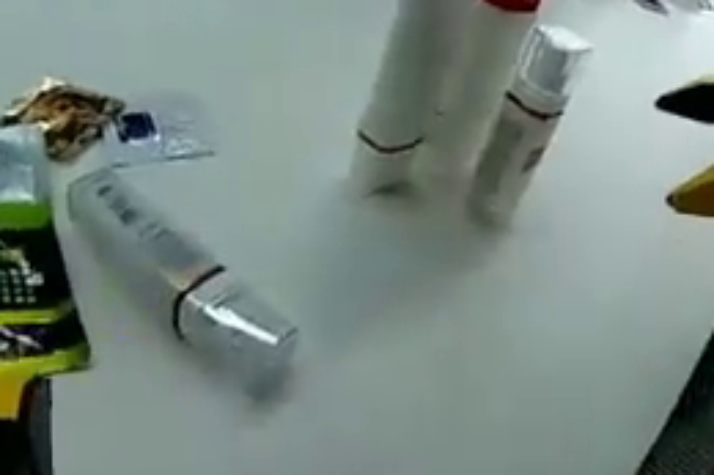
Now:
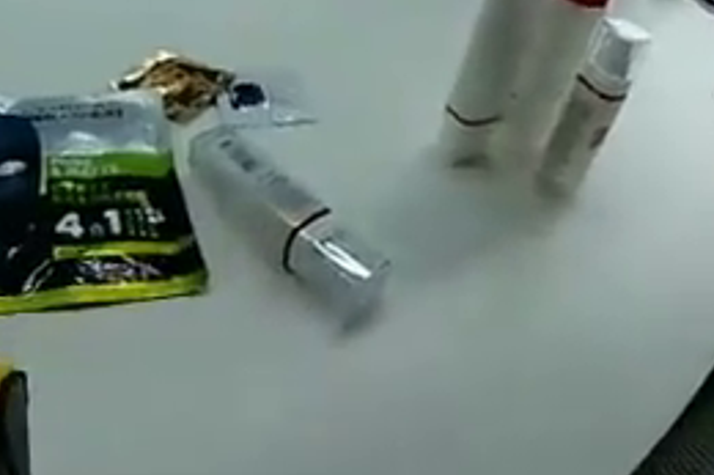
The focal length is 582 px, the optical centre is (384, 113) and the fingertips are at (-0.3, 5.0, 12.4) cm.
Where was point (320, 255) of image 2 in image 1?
[211, 321]
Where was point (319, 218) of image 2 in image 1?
[211, 278]
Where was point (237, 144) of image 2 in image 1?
[117, 190]
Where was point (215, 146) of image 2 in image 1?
[93, 194]
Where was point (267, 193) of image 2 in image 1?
[150, 250]
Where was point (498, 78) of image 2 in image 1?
[418, 95]
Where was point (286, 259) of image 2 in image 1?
[177, 325]
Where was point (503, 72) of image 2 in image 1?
[424, 89]
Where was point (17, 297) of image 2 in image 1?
out of view
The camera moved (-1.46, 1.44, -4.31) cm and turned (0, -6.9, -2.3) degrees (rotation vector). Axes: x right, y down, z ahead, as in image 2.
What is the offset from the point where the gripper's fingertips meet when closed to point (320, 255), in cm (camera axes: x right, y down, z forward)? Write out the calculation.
In image 1: (211, 321)
Lens distortion: too large to triangulate
Depth ≈ 25.7 cm
Right of the camera = (x - centre x) · depth / focal length = (320 - 384) · 25.7 / 582 = -2.8 cm
Down from the camera = (y - centre y) · depth / focal length = (255 - 113) · 25.7 / 582 = 6.3 cm
From the fingertips = (right, down, depth) - fingertips = (-2.8, 6.3, 25.7) - (-0.3, 5.0, 12.4) = (-2.5, 1.3, 13.3) cm
Would the fingertips close on that exact spot? no
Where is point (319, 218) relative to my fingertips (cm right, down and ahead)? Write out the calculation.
In image 1: (211, 278)
Lens distortion: too large to triangulate
Depth ≈ 27.0 cm
Right of the camera = (x - centre x) · depth / focal length = (319 - 384) · 27.0 / 582 = -3.0 cm
Down from the camera = (y - centre y) · depth / focal length = (218 - 113) · 27.0 / 582 = 4.9 cm
From the fingertips = (right, down, depth) - fingertips = (-3.0, 4.9, 27.0) - (-0.3, 5.0, 12.4) = (-2.7, -0.1, 14.6) cm
Would the fingertips close on that exact spot? no
